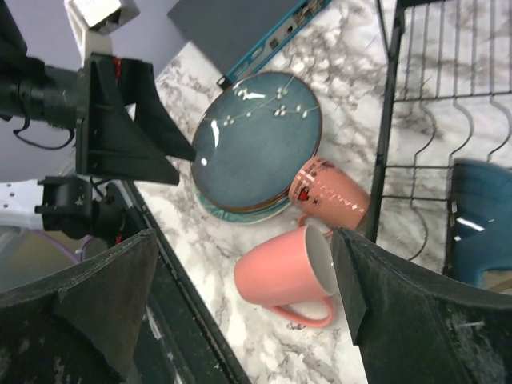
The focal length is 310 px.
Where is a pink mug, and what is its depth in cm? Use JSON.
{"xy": [289, 270], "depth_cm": 33.1}
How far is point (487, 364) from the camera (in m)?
0.053
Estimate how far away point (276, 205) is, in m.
0.407
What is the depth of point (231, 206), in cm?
42.3
